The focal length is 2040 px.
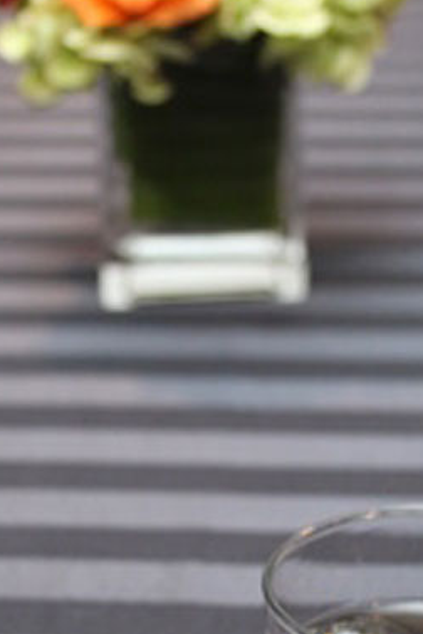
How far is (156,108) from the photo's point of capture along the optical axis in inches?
47.3

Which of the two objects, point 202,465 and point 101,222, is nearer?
point 202,465

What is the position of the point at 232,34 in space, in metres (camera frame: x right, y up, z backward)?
(0.01, 0.16, -1.15)

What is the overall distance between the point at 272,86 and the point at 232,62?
3cm

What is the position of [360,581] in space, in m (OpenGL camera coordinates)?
(0.05, -0.09, -0.67)

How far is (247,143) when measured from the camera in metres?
1.21

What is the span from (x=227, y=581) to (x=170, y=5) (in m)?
0.37

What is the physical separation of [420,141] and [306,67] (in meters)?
0.37

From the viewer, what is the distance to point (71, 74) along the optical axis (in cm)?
118

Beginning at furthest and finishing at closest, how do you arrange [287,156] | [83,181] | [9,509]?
[83,181] > [287,156] > [9,509]

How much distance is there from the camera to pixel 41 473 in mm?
1008

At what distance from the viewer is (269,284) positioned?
4.05 feet

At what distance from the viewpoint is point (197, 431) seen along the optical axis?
1056mm

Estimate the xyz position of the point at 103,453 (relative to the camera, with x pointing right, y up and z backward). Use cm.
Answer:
(-5, -7, -103)

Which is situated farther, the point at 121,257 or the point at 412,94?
the point at 412,94

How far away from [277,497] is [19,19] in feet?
1.21

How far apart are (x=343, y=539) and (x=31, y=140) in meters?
0.95

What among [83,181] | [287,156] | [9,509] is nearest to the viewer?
[9,509]

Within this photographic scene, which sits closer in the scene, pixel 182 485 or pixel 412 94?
pixel 182 485

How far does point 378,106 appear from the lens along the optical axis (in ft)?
5.37

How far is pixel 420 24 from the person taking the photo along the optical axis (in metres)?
1.90

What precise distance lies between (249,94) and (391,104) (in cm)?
46

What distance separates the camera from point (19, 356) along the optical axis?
1.16 meters
